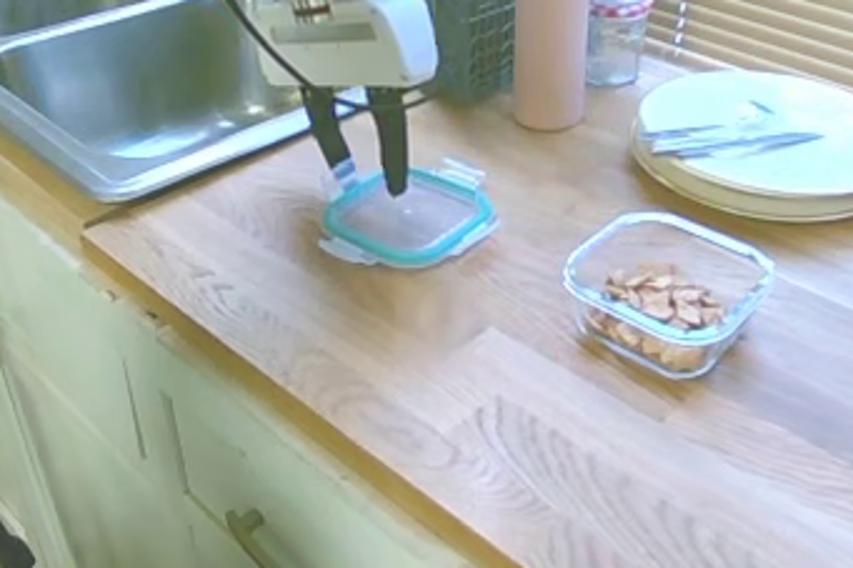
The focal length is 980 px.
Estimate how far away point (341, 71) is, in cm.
81.3
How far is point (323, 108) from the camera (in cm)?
86.6
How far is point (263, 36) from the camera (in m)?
0.88
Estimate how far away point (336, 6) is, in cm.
77.0
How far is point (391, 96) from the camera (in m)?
0.80
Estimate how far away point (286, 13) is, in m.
0.84
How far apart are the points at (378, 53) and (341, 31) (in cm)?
4.9
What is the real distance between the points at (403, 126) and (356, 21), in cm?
9.8
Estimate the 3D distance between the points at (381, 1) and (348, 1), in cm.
3.1
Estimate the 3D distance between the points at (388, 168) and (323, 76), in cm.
9.7
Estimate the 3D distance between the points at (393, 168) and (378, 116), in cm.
4.7
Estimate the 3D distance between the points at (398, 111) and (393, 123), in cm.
1.1
